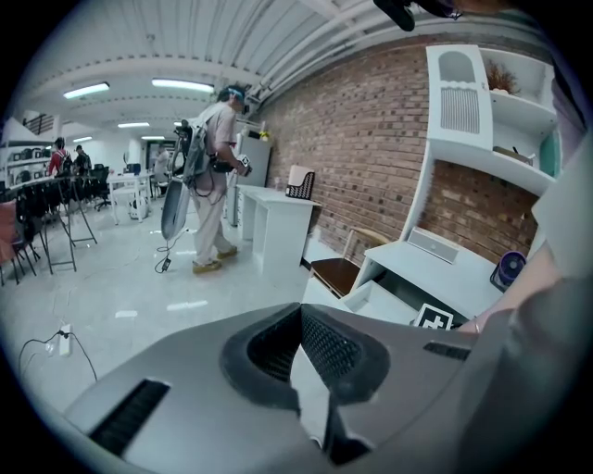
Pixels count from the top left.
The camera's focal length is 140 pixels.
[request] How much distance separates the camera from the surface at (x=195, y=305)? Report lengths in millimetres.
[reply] 821 mm
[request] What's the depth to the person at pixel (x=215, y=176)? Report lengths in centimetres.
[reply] 93.2 cm
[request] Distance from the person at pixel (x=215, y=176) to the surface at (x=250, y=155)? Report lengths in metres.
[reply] 1.309 m
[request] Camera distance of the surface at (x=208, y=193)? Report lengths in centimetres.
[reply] 94.3 cm
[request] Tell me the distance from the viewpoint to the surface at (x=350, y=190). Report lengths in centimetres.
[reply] 112.7 cm
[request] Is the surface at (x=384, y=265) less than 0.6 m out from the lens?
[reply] yes
